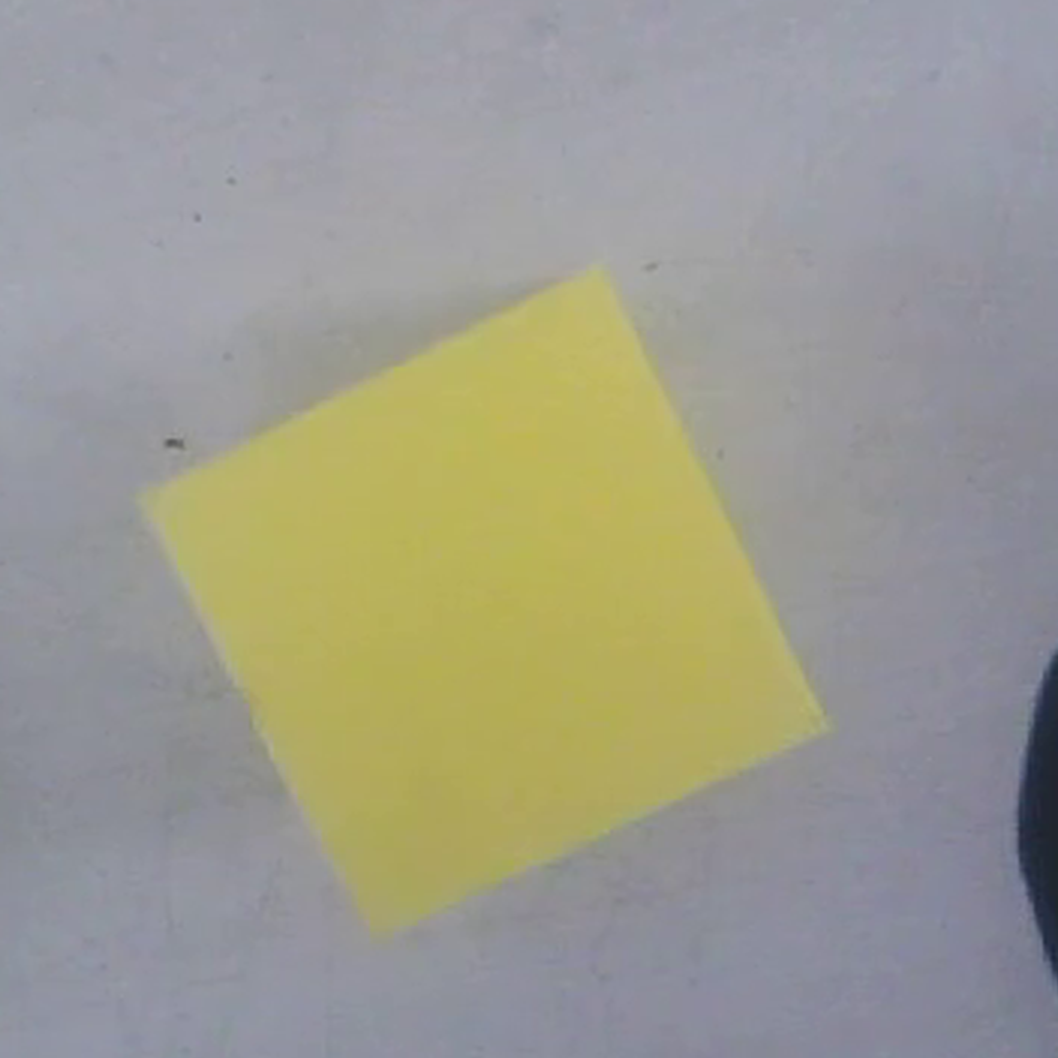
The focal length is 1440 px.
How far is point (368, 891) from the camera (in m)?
0.168
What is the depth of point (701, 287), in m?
0.225
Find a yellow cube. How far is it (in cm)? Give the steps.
Pixel: (485, 593)
Opposite edges: (258, 723), (717, 493)
Size in pixels = sqrt((717 - 258)^2 + (723 - 493)^2) = 513 px
True size: about 6.0 cm
Depth = focal length * true size / size in pixels = 1440 * 6.0 / 513 = 16.8 cm
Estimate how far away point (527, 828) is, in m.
0.167
